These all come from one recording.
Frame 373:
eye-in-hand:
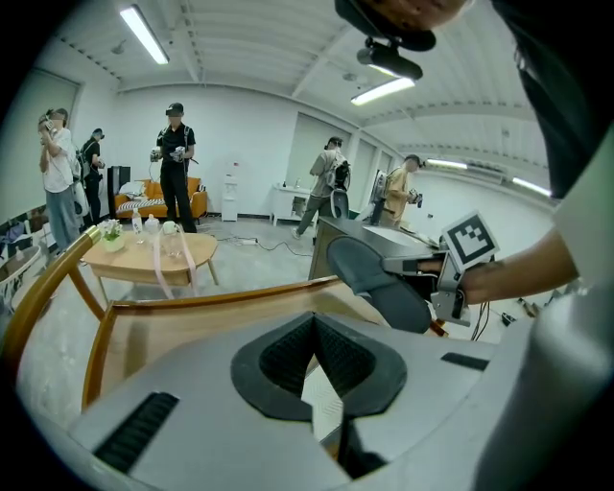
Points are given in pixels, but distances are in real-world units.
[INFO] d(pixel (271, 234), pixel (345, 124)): 3.23 meters
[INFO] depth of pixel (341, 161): 1.72 meters
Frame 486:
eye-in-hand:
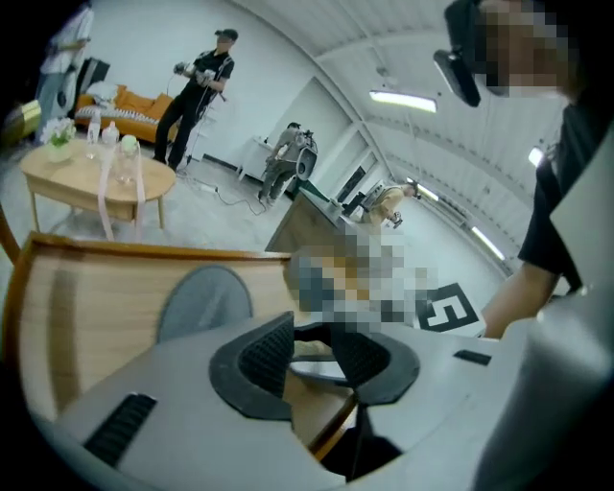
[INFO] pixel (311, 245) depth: 0.60 meters
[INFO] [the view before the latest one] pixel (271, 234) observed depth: 2.38 meters
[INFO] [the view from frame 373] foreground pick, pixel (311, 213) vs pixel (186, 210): pixel (186, 210)
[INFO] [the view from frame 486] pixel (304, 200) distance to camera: 0.65 meters
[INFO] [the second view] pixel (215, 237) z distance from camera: 1.09 meters
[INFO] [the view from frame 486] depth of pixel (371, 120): 2.68 meters
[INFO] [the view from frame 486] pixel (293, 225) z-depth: 0.70 meters
